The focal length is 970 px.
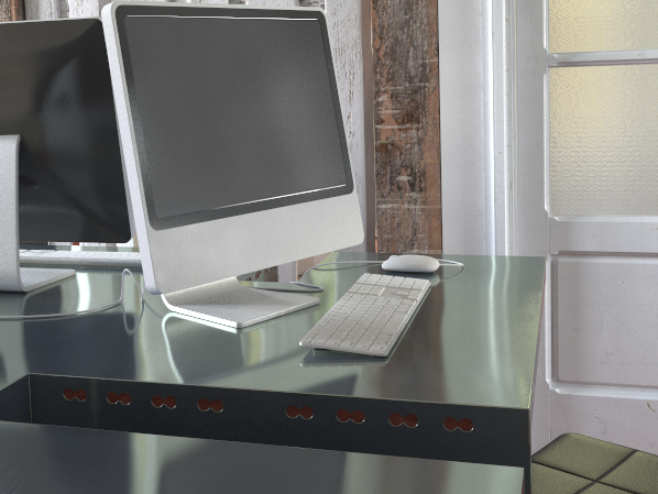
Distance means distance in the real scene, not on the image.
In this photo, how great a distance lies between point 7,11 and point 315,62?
162 centimetres

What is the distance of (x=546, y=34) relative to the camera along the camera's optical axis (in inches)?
102

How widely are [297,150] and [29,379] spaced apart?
1.91ft

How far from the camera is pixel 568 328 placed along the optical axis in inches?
107

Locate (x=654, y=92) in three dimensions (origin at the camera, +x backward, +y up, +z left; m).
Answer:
(-2.56, 0.40, -0.83)

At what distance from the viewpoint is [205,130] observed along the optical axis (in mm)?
1436

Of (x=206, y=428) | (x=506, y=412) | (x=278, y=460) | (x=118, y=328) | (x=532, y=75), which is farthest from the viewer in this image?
(x=532, y=75)

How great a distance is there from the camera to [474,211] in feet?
8.74

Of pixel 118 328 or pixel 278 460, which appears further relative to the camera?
pixel 118 328

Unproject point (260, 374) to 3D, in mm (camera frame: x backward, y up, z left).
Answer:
(-1236, -159, 87)

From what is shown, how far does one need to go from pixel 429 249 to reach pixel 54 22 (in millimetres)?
1358

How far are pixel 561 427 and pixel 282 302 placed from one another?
1439 mm

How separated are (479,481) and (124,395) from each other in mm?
496

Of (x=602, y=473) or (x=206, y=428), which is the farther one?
(x=602, y=473)

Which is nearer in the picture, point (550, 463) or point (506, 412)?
point (506, 412)

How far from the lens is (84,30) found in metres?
1.65

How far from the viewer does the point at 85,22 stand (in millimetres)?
1644

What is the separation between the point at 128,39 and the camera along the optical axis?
133cm

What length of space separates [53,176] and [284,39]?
51 cm

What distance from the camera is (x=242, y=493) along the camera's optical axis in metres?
0.90

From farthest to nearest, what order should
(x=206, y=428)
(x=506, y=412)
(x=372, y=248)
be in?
(x=372, y=248) > (x=206, y=428) > (x=506, y=412)

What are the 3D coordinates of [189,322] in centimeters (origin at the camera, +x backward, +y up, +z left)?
(-149, -12, 21)

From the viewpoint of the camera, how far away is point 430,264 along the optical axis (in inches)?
70.7
